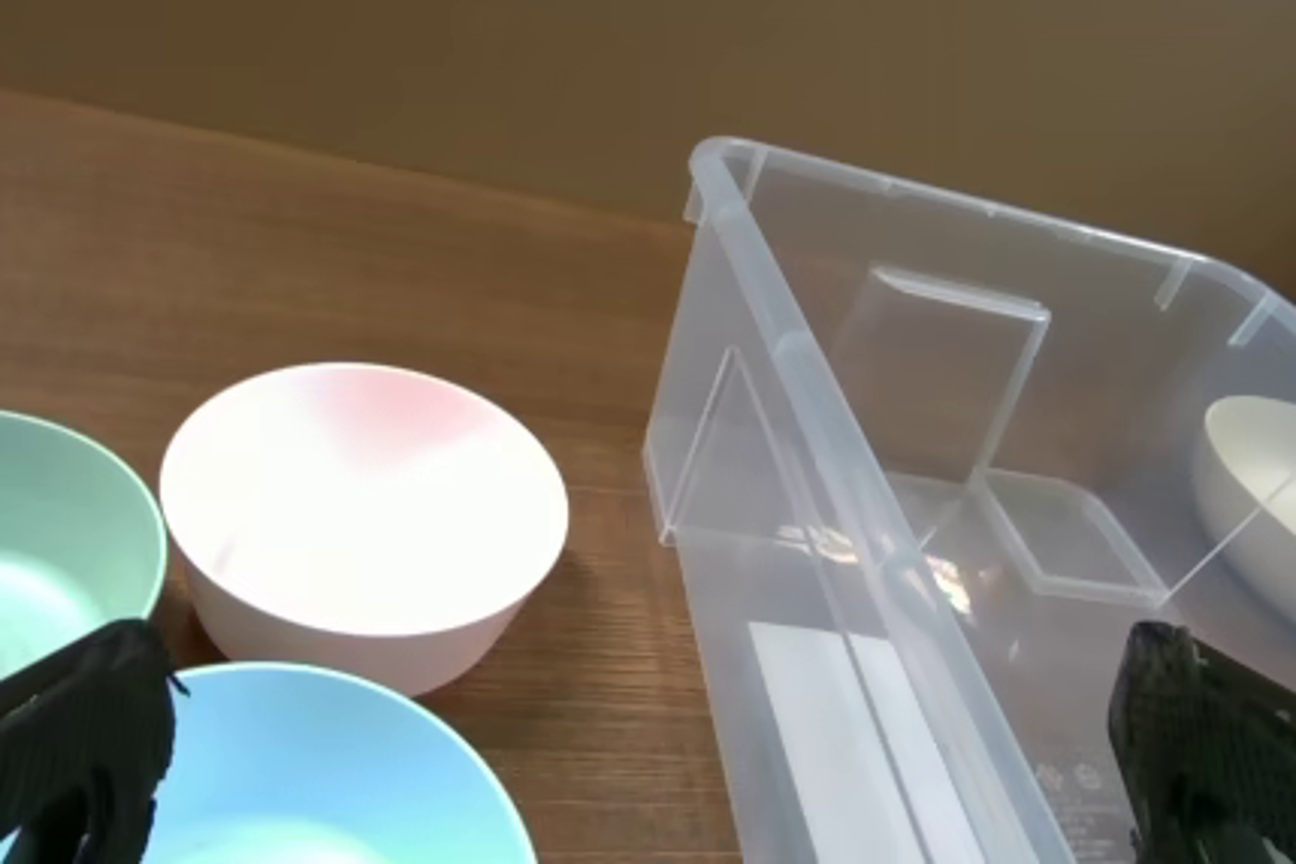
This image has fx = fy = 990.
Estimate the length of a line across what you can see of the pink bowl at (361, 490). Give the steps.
Actual size ≈ 11.3 cm
Edges: (162, 481), (553, 562)
Size in the image = √((553 − 162)² + (562 − 481)²) = 399 px
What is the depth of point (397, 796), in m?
0.237
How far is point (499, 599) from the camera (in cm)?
27.6
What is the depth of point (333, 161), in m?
0.584
